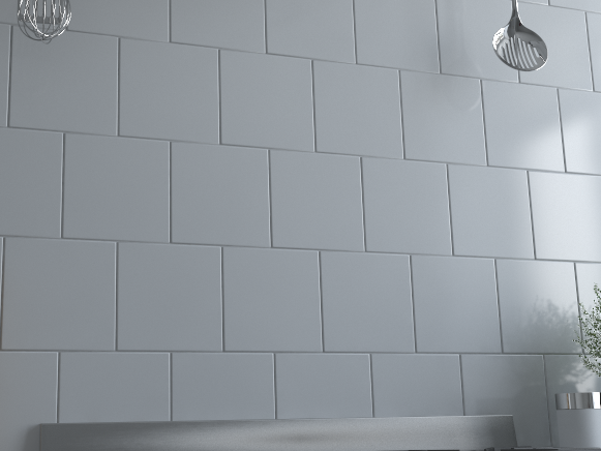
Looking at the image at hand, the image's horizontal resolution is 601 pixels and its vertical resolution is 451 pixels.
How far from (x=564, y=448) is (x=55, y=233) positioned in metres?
0.82

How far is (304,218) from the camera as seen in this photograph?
4.95 ft

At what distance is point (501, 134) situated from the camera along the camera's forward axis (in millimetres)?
1693

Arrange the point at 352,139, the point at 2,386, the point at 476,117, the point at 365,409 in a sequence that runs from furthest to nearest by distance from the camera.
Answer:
the point at 476,117
the point at 352,139
the point at 365,409
the point at 2,386

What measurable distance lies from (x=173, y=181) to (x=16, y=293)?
0.98 feet

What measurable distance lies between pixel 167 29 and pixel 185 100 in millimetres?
124

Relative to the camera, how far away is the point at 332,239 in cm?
152

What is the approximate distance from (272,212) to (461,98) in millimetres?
438

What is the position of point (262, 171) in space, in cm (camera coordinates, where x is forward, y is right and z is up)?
(150, -6, 9)

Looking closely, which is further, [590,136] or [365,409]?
[590,136]

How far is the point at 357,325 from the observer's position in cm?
150

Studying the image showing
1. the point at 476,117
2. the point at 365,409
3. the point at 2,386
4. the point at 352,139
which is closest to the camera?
the point at 2,386

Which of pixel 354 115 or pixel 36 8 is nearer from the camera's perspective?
pixel 36 8

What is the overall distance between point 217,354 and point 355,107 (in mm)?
495

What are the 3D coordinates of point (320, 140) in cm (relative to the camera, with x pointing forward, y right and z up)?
(155, 3, 14)

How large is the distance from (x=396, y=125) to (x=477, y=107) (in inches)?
6.8

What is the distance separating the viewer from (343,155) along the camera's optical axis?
1563 mm

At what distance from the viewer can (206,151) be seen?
4.82 feet

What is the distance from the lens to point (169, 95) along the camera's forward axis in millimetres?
1465

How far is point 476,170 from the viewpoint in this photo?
65.2 inches

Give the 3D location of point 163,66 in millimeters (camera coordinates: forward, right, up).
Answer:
(1473, -221, 257)

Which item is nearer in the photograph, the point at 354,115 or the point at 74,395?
the point at 74,395

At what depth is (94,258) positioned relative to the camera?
4.48ft
